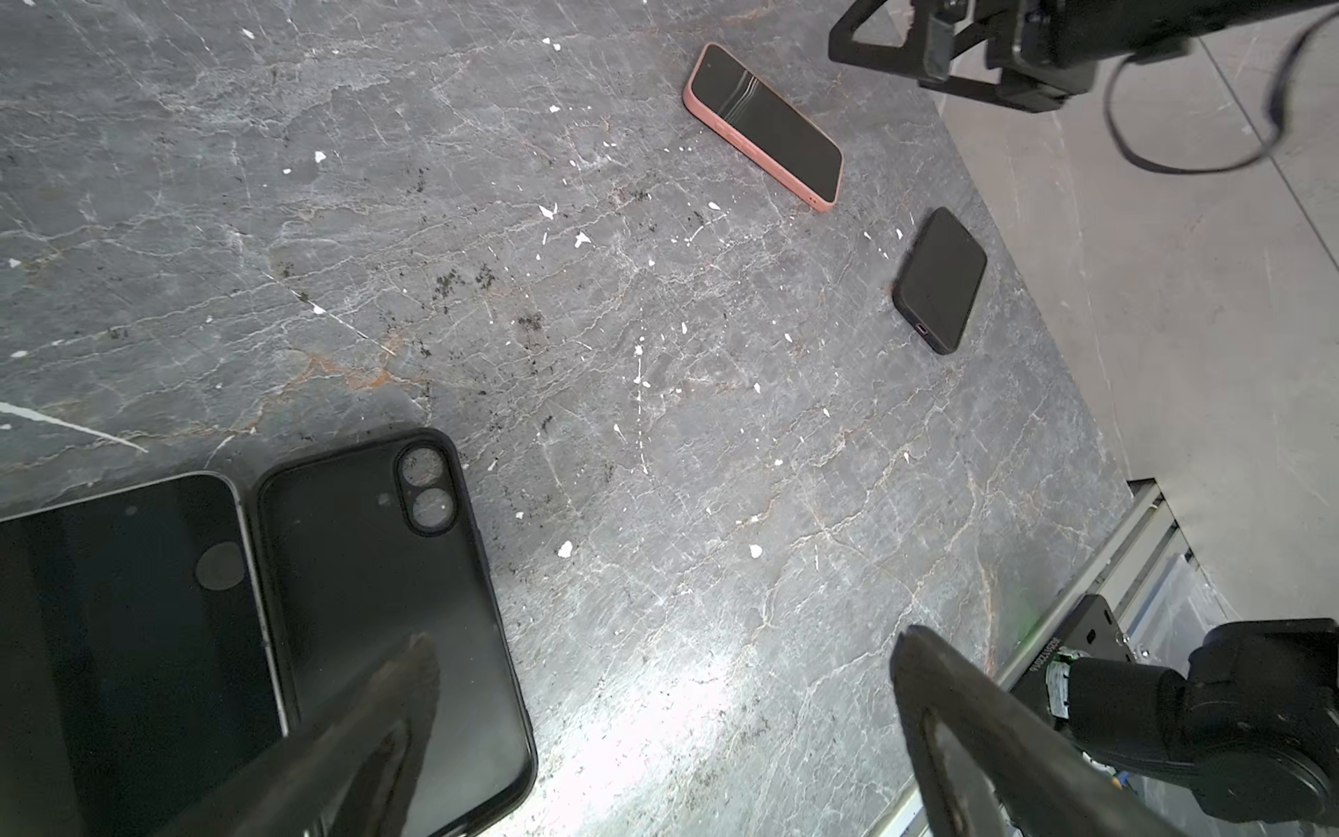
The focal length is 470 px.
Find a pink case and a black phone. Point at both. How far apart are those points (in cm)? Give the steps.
Pink case: at (820, 203), depth: about 39.1 cm
Black phone: at (123, 637), depth: about 15.8 cm
Offset in the image plane: about 38.6 cm
Depth offset = 39.1 - 15.8 = 23.3 cm
Straight-line distance = sqrt(offset in the image plane^2 + depth offset^2) = sqrt(38.6^2 + 23.3^2) = 45.1 cm
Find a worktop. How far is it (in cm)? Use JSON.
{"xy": [653, 363], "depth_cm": 28.2}
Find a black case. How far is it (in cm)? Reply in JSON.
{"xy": [391, 623], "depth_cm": 19.1}
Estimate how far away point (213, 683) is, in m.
0.164
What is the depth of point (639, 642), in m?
0.232
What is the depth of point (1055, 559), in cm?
39.7
